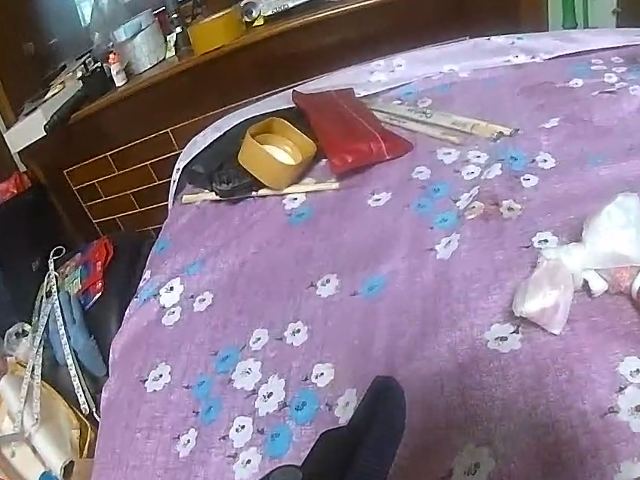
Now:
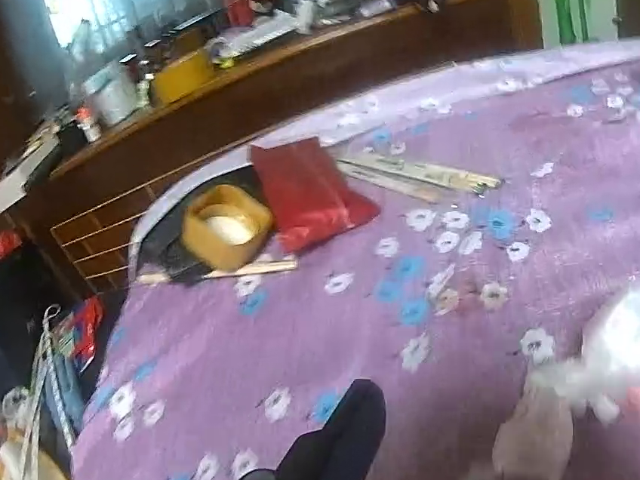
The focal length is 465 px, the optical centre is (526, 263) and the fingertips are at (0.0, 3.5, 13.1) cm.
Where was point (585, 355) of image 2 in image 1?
[584, 237]
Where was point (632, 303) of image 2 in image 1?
[620, 204]
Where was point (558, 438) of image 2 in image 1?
[562, 292]
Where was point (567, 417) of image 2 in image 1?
[569, 280]
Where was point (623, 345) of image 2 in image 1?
[613, 231]
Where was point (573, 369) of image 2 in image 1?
[574, 248]
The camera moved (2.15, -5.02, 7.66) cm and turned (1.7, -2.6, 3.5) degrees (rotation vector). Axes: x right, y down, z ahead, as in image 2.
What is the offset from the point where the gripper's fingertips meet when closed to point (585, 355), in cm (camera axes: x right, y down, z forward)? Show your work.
In image 1: (584, 237)
Lens distortion: small
Without the rotation = (584, 237) rotated by (-1.7, 2.6, -3.5) degrees = (604, 247)
Parallax in y = 247 - 355 = -108 px
Pixels from centre = 247 - 263 = -16 px
Depth = (focal length · move down - pixels from centre · move ahead) / parallax = (465 · (-5.02) - (-16) · 7.66) / (-108) = (-2334.3 - (-122.56)) / (-108) = -2211.74 / (-108) = 20.5 cm
Right of the camera = (x - centre x) · depth / focal length = (585 - 526) · 20.5 / 465 = 2.6 cm
Down from the camera = (y - centre y) · depth / focal length = (355 - 263) · 20.5 / 465 = 4.1 cm
Offset = (right, down, depth) - fingertips = (2.6, 4.1, 20.5) - (0.0, 3.5, 13.1) = (2.6, 0.6, 7.4) cm
Between the fingers? no
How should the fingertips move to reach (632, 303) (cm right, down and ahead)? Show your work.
In image 1: (620, 204)
Lens distortion: small
Without the rotation = (620, 204) rotated by (-1.7, 2.6, -3.5) degrees = (638, 211)
Parallax in y = 211 - 303 = -92 px
Pixels from centre = 211 - 263 = -52 px
Depth = (focal length · move down - pixels from centre · move ahead) / parallax = (465 · (-5.02) - (-52) · 7.66) / (-92) = (-2334.3 - (-398.32)) / (-92) = -1935.98 / (-92) = 21.0 cm
Right of the camera = (x - centre x) · depth / focal length = (632 - 526) · 21.0 / 465 = 4.8 cm
Down from the camera = (y - centre y) · depth / focal length = (303 - 263) · 21.0 / 465 = 1.8 cm
Offset = (right, down, depth) - fingertips = (4.8, 1.8, 21.0) - (0.0, 3.5, 13.1) = (4.8, -1.7, 7.9) cm
Between the fingers? no
